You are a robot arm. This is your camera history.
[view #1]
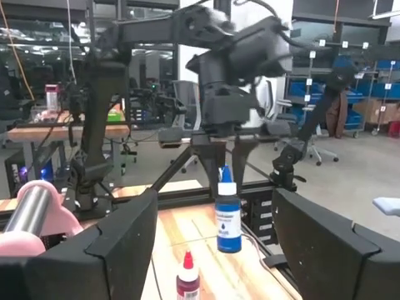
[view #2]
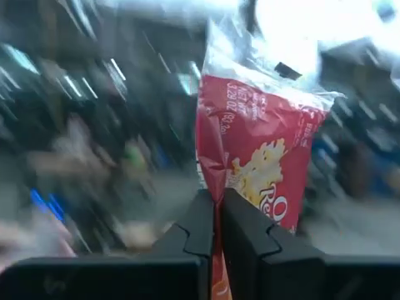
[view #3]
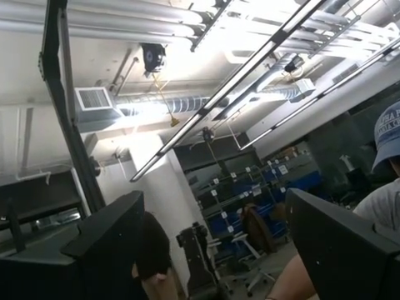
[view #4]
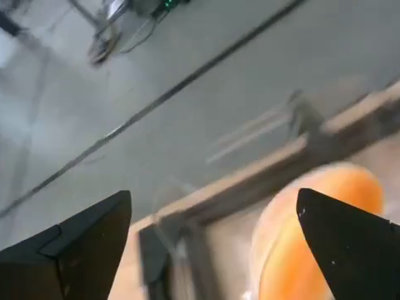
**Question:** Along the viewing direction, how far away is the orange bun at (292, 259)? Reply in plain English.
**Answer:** Somewhere near 0.18 metres.

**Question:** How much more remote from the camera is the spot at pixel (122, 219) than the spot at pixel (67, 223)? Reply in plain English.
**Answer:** The spot at pixel (122, 219) is farther by 0.02 metres.

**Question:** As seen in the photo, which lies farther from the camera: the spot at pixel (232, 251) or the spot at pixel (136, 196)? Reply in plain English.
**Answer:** Farther: the spot at pixel (136, 196)

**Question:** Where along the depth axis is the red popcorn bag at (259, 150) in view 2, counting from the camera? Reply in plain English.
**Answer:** Depth: 0.11 metres.

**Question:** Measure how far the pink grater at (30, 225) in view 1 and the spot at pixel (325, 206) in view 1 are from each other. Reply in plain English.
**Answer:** Around 2.61 metres, point to point.

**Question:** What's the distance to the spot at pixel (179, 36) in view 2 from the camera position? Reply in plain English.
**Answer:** Estimated at 3.25 metres.

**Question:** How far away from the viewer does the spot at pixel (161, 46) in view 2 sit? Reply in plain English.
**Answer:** I'd estimate 3.22 metres.

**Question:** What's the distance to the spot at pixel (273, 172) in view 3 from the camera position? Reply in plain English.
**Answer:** Looks like 5.09 metres.

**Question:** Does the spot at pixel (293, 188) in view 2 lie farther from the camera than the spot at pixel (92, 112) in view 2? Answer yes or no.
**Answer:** no

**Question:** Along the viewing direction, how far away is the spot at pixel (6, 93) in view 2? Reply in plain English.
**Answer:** Approximately 2.97 metres.

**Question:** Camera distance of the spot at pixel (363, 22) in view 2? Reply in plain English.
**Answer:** Somewhere near 3.28 metres.

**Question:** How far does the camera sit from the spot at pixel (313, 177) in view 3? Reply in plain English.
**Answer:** It's 4.77 metres away.

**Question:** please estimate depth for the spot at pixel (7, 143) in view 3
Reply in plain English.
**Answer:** It's roughly 3.24 metres from the lens.

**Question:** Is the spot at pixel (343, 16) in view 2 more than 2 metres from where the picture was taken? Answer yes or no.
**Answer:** yes

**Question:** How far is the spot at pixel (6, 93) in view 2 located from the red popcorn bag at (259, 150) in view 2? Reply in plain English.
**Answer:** Roughly 3.67 metres.

